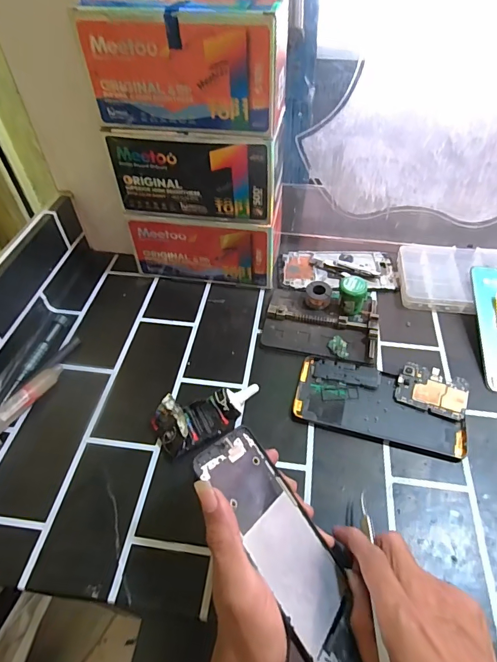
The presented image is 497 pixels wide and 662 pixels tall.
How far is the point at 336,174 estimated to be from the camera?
1.592 feet

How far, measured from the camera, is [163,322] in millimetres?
486

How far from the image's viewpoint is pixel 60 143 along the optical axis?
46.3 centimetres

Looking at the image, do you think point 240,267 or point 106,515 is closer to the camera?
point 106,515

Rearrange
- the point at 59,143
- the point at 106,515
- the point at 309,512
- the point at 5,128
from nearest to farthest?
the point at 309,512
the point at 106,515
the point at 59,143
the point at 5,128

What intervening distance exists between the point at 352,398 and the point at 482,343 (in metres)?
0.16

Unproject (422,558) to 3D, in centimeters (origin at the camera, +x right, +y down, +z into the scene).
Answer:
(13.7, 17.7, 32.8)

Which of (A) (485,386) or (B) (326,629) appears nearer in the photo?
(B) (326,629)

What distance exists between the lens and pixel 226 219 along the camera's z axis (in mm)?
442

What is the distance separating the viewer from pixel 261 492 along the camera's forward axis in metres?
0.31

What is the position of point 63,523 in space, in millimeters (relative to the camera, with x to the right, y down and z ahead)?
(-153, 159, 354)

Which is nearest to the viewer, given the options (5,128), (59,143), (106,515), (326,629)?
(326,629)

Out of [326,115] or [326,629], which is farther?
[326,115]

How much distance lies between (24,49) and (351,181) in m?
0.38

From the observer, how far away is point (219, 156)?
38.9 cm

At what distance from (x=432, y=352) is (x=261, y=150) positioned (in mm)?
284

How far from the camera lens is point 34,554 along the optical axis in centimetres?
33.8

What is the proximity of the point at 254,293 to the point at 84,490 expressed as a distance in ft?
0.91

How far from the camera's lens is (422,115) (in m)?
0.42

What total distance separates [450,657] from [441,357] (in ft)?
0.88

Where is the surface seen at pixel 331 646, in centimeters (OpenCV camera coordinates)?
(5.3, 19.9, 27.1)

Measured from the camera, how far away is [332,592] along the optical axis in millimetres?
297

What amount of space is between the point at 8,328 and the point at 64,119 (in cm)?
23.8
